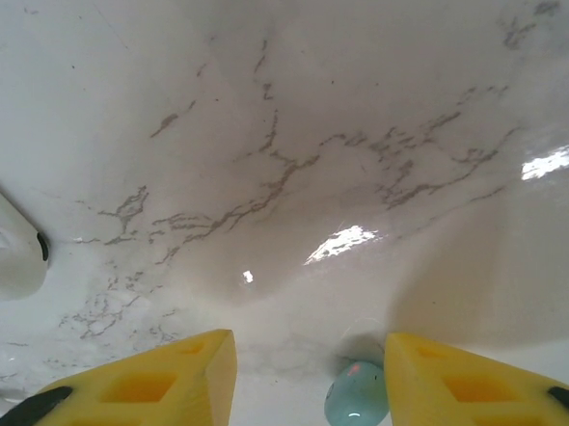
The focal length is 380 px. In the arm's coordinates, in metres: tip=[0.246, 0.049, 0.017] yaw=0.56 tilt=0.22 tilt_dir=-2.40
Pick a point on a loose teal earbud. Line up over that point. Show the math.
Loose teal earbud: at (356, 400)
Spot straight below the gripper: (320, 322)
Offset right in the picture ≈ 0.012 m
Offset up in the picture ≈ -0.015 m
Picture right, in the arm's axes = (cos(yaw), sin(yaw)) = (cos(0.56), sin(0.56)) = (0.847, 0.531)
Picture up, in the arm's axes = (-sin(yaw), cos(yaw)) = (-0.531, 0.847)
Move = offset right × picture right + offset up × picture up = 0.012 × (0.847, 0.531) + (-0.015) × (-0.531, 0.847) = (0.018, -0.006) m
Target = tip + move = (0.246, 0.049) + (0.018, -0.006) = (0.264, 0.043) m
Distance to move = √(0.018² + (-0.006)²) = 0.019 m
Lined up before moving (within 0.02 m)? 0.019 < 0.02, so yes
